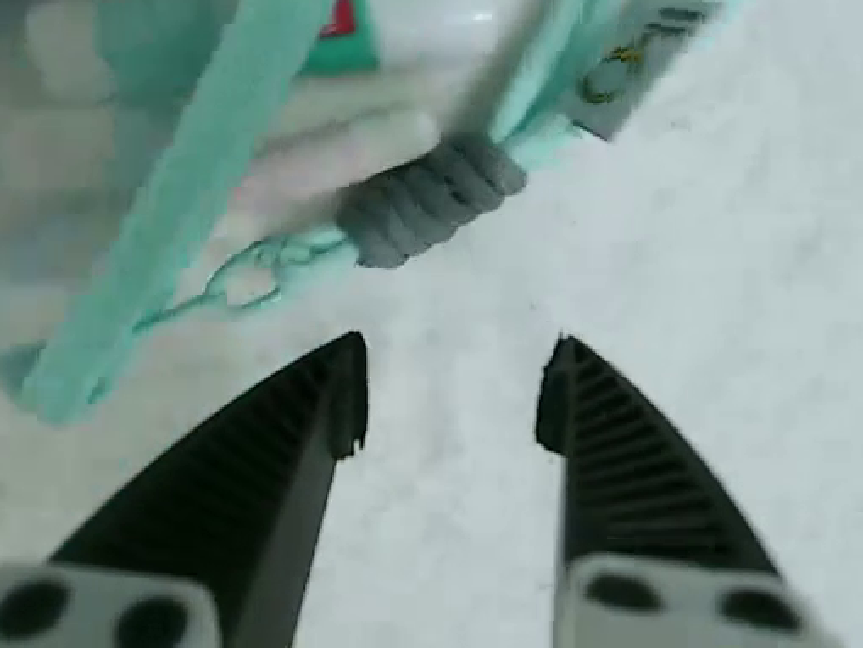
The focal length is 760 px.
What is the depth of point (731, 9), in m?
0.181
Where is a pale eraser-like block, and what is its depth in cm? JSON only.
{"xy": [309, 165], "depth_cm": 17.7}
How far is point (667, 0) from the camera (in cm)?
17.7
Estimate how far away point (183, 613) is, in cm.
7.3
